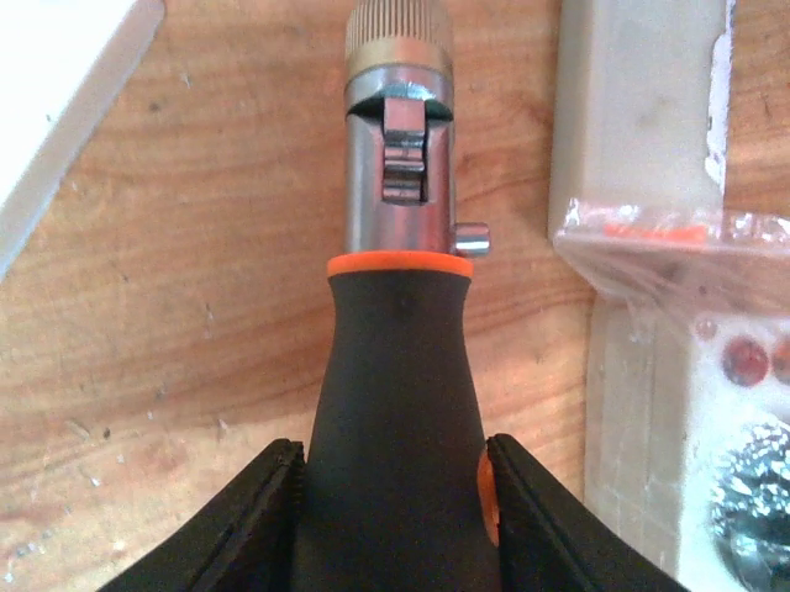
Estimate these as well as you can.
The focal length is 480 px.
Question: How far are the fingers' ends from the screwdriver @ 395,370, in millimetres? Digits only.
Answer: 23

